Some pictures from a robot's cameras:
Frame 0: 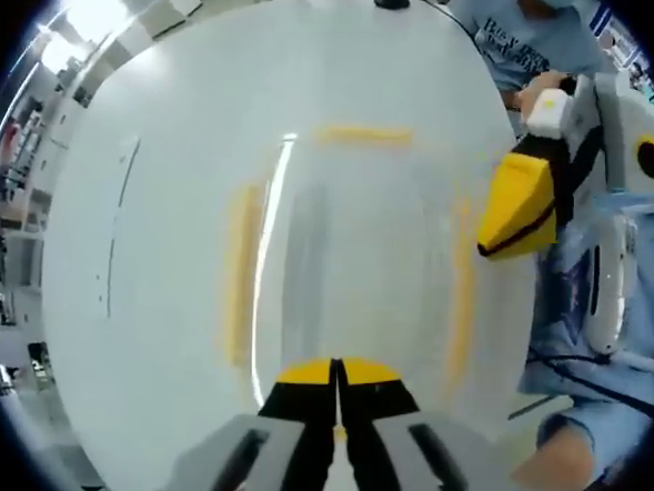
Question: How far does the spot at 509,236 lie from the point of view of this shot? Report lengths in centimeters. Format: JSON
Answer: {"result_cm": 7.6}

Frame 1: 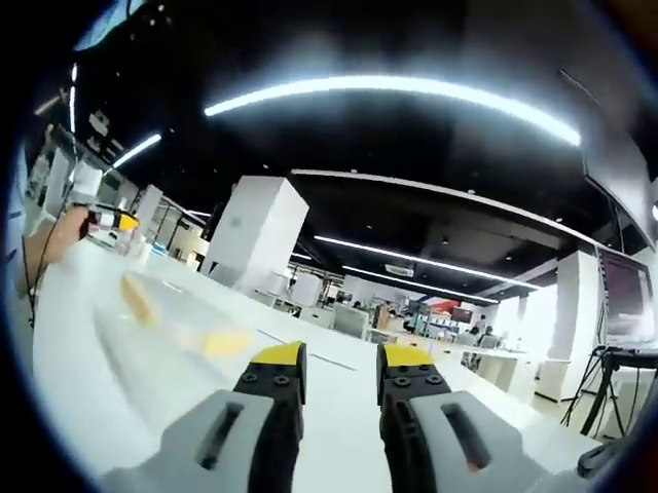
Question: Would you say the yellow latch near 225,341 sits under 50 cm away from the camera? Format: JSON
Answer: {"result": true}

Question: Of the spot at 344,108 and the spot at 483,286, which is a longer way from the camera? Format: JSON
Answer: {"result": "spot at 483,286"}

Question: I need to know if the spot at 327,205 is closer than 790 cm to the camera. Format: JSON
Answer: {"result": true}

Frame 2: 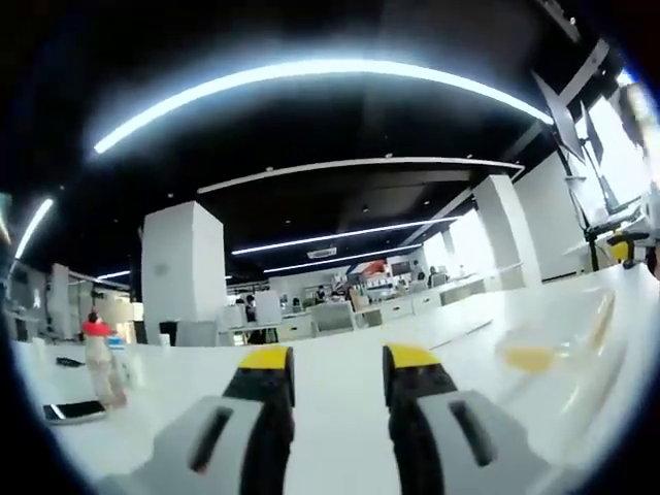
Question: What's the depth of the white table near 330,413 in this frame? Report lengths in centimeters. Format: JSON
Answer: {"result_cm": 26.4}

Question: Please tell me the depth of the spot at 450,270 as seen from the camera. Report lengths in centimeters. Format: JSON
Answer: {"result_cm": 529.8}

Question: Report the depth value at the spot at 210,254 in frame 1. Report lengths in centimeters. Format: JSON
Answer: {"result_cm": 331.4}

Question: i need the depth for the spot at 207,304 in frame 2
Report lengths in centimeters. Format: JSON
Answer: {"result_cm": 257.6}

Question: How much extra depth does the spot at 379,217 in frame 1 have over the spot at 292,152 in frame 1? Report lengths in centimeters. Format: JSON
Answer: {"result_cm": 96.1}

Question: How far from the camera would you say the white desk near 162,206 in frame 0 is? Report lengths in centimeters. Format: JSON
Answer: {"result_cm": 24.5}

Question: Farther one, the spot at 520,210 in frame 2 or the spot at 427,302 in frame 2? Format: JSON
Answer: {"result": "spot at 520,210 in frame 2"}

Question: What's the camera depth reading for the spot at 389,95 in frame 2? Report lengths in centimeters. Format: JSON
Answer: {"result_cm": 196.1}

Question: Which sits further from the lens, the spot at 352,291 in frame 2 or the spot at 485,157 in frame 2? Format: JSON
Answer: {"result": "spot at 485,157 in frame 2"}

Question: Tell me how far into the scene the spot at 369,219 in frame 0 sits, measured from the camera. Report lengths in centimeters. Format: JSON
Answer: {"result_cm": 21.3}

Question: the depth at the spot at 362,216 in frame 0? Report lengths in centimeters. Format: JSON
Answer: {"result_cm": 21.4}

